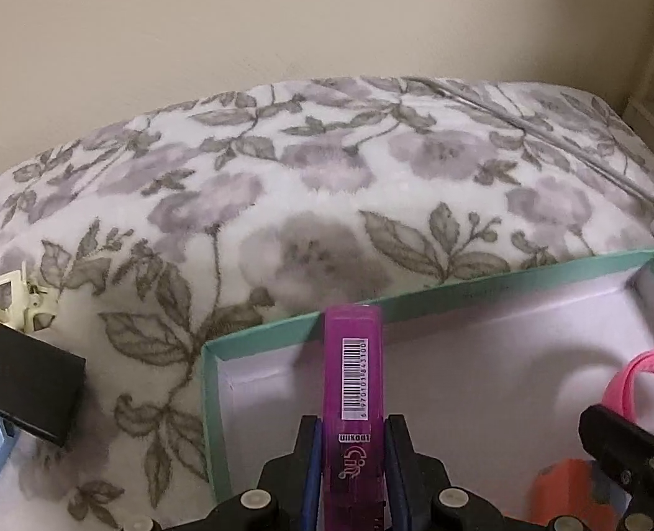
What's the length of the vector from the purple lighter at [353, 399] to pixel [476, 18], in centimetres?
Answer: 36.8 cm
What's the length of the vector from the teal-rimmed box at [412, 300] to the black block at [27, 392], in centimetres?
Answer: 16.3 cm
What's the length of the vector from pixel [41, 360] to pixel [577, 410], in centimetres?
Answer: 23.2 cm
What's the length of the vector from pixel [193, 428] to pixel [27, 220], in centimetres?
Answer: 23.9 cm
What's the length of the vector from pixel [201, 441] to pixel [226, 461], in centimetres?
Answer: 2.7 cm
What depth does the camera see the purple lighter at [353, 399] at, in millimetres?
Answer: 112 mm
